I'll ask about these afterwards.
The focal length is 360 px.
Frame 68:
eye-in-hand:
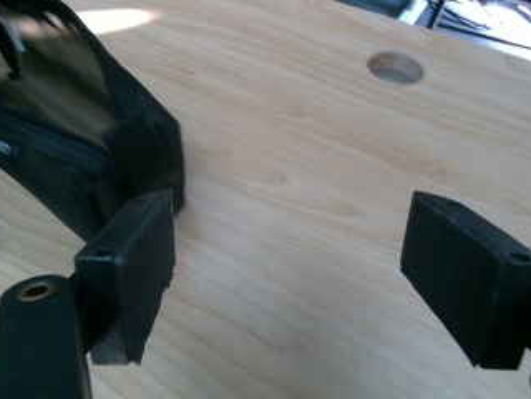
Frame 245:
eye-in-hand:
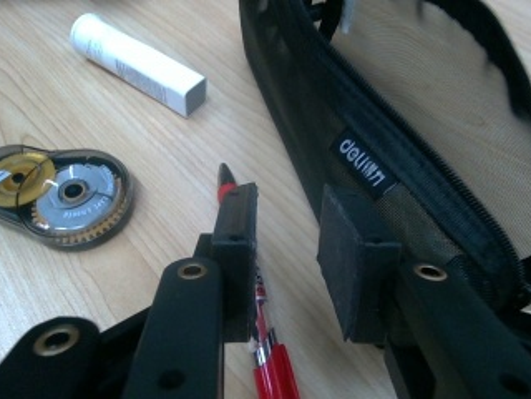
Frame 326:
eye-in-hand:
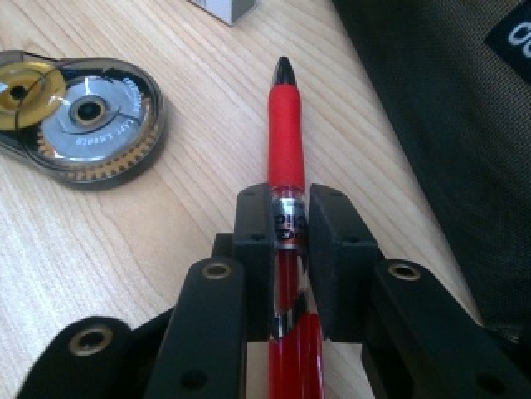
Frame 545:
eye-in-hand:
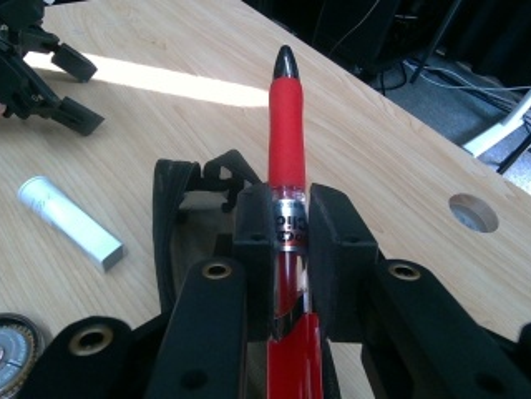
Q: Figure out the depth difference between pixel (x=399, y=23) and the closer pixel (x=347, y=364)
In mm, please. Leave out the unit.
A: 1353
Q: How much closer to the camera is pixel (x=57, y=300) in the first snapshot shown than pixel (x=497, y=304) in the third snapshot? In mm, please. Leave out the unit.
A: 47
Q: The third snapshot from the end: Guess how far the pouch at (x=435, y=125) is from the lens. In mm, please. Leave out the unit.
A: 227
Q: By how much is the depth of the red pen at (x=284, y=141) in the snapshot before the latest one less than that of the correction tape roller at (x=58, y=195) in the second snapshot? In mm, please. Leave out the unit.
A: 47
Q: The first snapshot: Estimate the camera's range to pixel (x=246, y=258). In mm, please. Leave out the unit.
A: 199
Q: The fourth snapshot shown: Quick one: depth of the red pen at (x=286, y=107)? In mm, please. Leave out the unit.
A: 148
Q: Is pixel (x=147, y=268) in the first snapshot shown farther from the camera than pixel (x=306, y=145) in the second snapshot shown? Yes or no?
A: no
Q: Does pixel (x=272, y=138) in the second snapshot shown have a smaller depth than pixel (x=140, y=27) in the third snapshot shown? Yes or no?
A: no
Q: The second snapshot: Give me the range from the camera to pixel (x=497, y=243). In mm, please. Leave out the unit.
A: 100
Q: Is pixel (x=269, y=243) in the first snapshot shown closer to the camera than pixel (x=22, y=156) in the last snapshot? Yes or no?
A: yes
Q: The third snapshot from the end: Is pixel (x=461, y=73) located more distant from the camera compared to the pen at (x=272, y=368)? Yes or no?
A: yes
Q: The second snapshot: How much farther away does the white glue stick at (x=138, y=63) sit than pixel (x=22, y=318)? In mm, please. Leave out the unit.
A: 65
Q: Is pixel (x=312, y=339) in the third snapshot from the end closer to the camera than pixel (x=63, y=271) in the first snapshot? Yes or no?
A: yes
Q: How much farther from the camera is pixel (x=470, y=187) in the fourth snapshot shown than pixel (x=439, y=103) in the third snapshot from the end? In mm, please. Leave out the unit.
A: 149
